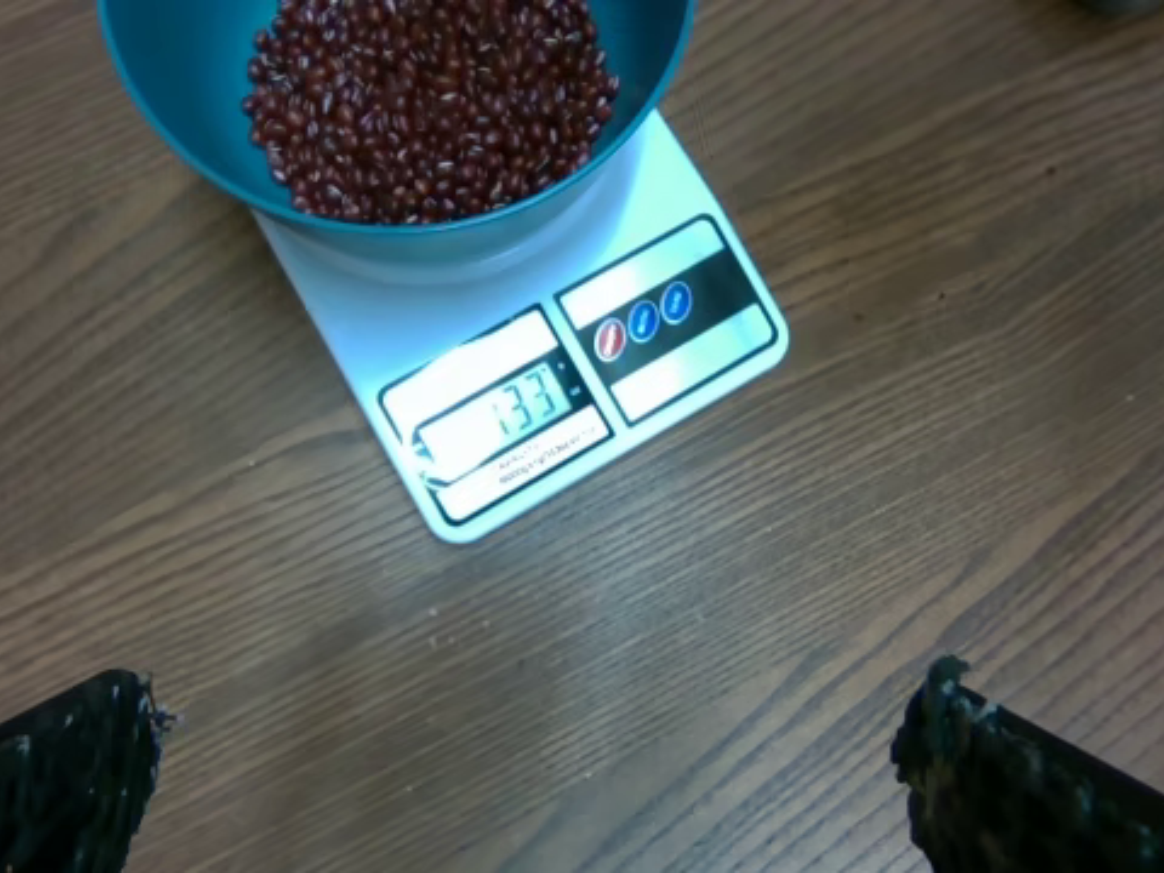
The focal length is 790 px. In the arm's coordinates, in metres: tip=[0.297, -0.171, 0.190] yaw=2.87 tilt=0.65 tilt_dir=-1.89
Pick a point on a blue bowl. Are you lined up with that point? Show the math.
Blue bowl: pixel (180, 40)
Spot straight below the gripper: (515, 636)
Offset right in the image ≈ -0.109 m
Offset up in the image ≈ 0.184 m
Image right, in the arm's axes = (cos(yaw), sin(yaw)) = (cos(2.87), sin(2.87)) = (-0.963, 0.268)
Image up, in the arm's axes = (-sin(yaw), cos(yaw)) = (-0.268, -0.963)
Move = offset right · image right + offset up · image up = -0.109 · (-0.963, 0.268) + 0.184 · (-0.268, -0.963) = (0.056, -0.206) m
Target = tip + move = (0.297, -0.171) + (0.056, -0.206) = (0.353, -0.377) m
Distance to move = √(0.056² + (-0.206)²) = 0.213 m
Lined up (within 0.02 m)? 0.213 ≥ 0.02, so no
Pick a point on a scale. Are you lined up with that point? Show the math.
Scale: pixel (525, 360)
Spot straight below the gripper: (515, 636)
Offset right in the image ≈ 0.001 m
Offset up in the image ≈ 0.099 m
Image right, in the arm's axes = (cos(yaw), sin(yaw)) = (cos(2.87), sin(2.87)) = (-0.963, 0.268)
Image up, in the arm's axes = (-sin(yaw), cos(yaw)) = (-0.268, -0.963)
Move = offset right · image right + offset up · image up = 0.001 · (-0.963, 0.268) + 0.099 · (-0.268, -0.963) = (-0.027, -0.095) m
Target = tip + move = (0.297, -0.171) + (-0.027, -0.095) = (0.270, -0.266) m
Distance to move = √((-0.027)² + (-0.095)²) = 0.099 m
Lined up (within 0.02 m)? 0.099 ≥ 0.02, so no
